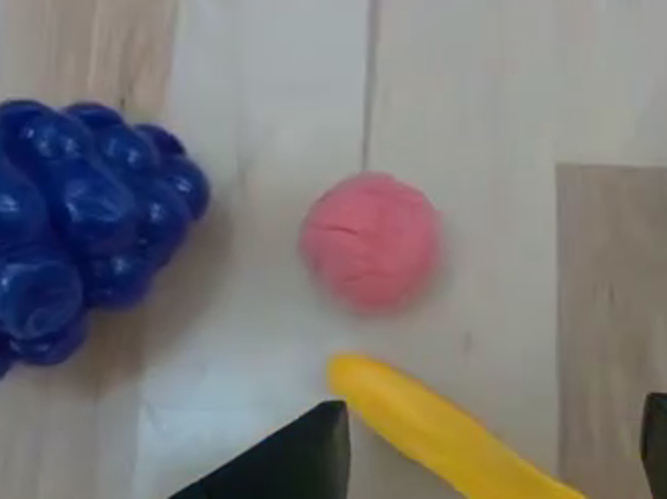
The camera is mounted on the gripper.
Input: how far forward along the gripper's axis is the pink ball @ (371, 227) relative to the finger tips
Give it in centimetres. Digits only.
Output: 2.3
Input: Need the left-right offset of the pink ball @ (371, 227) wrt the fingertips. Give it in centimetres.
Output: 2.2 to the left
